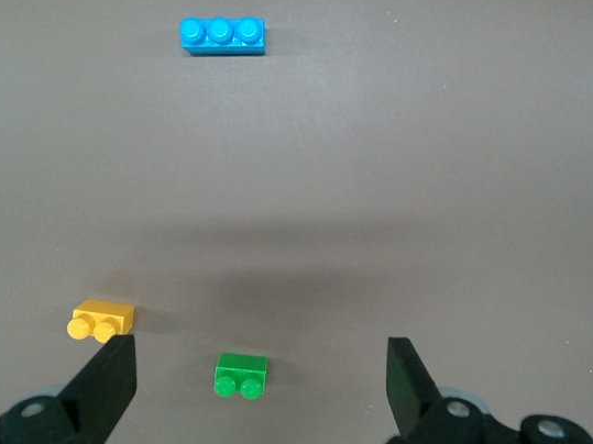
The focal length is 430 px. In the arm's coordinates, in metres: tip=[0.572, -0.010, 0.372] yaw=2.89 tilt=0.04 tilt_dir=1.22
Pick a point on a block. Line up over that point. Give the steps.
Block: pixel (219, 36)
Where the gripper would land: (284, 194)
Error right in the image ≈ -0.066 m
Error up in the image ≈ 0.186 m
Image right, in the arm's axes = (cos(yaw), sin(yaw)) = (cos(2.89), sin(2.89)) = (-0.969, 0.249)
Image up, in the arm's axes = (-sin(yaw), cos(yaw)) = (-0.249, -0.969)
Move = error right · image right + error up · image up = -0.066 · (-0.969, 0.249) + 0.186 · (-0.249, -0.969) = (0.018, -0.197) m
Goal = tip + move = (0.572, -0.010) + (0.018, -0.197) = (0.590, -0.207) m
Distance to move = √(0.018² + (-0.197)²) = 0.198 m
Already lined up (within 0.02 m)? 0.198 ≥ 0.02, so no
